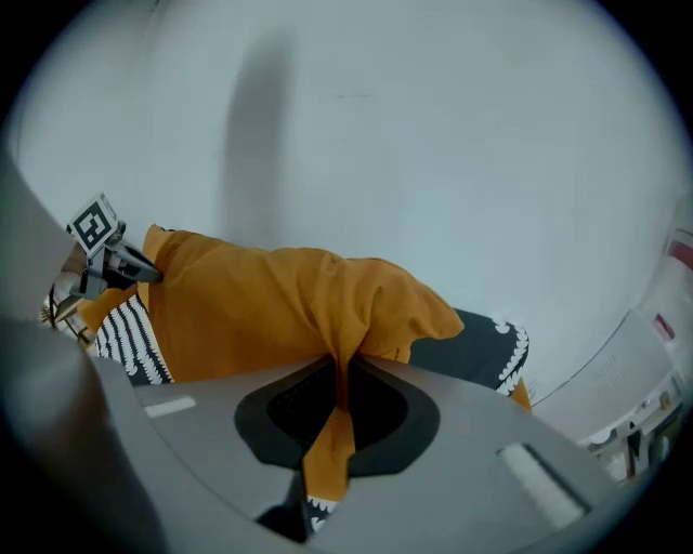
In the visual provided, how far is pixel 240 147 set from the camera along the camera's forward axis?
30.7cm

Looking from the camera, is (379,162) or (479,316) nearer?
(379,162)

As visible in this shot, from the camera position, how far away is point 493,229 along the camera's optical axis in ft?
0.75

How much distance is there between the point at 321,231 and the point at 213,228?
1.422 feet

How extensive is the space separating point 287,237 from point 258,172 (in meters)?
0.18

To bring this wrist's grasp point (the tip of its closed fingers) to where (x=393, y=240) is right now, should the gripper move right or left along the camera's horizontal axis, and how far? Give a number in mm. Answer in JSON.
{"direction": "right", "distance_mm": 101}

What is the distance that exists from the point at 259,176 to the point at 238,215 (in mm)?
142

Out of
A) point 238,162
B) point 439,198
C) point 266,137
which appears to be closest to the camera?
point 439,198

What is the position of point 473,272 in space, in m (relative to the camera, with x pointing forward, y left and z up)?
(0.274, -0.254, 0.005)

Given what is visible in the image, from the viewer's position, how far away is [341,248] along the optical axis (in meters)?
0.35

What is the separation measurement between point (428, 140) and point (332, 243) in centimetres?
26.6

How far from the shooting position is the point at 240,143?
301 mm

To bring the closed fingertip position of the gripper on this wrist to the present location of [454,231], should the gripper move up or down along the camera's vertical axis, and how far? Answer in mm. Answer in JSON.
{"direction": "up", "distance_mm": 131}

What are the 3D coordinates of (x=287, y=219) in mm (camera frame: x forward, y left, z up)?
(362, 135, 131)

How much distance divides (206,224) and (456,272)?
0.78 meters

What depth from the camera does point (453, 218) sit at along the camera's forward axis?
0.25 metres

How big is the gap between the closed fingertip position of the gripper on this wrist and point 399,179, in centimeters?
27.8

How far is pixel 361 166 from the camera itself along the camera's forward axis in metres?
0.26

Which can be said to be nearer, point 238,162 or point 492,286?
point 492,286

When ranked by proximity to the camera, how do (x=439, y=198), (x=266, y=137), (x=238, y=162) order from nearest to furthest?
1. (x=439, y=198)
2. (x=266, y=137)
3. (x=238, y=162)

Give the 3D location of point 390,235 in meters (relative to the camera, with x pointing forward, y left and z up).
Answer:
(0.303, -0.087, 0.076)

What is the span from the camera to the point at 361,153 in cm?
24.8

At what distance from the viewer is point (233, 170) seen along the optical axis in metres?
0.34

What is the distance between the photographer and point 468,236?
0.25m

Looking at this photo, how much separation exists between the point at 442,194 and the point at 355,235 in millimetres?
178

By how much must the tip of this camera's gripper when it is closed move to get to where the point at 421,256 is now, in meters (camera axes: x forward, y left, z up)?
(0.194, -0.156, 0.088)

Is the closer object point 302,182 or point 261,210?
point 302,182
